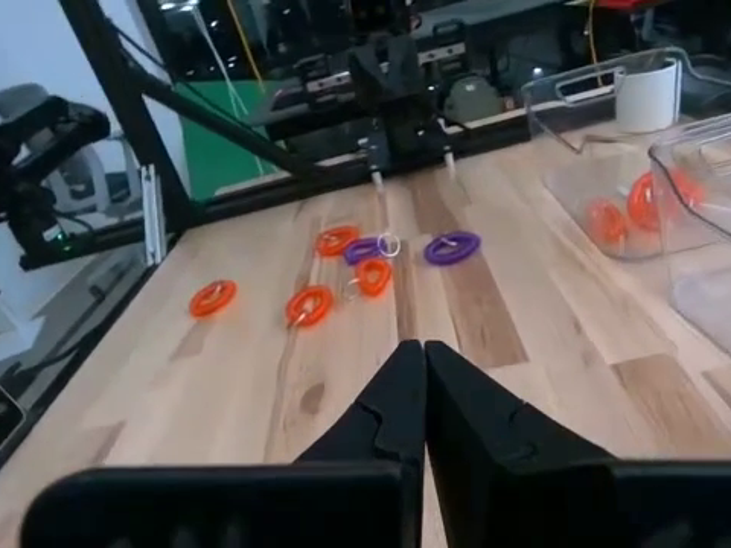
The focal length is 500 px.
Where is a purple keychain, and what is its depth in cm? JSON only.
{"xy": [453, 245], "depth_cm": 50.2}
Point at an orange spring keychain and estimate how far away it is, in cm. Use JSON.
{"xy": [337, 236], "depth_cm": 60.0}
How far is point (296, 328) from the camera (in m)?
0.452
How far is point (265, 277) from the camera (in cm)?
56.6
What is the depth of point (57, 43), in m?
2.811
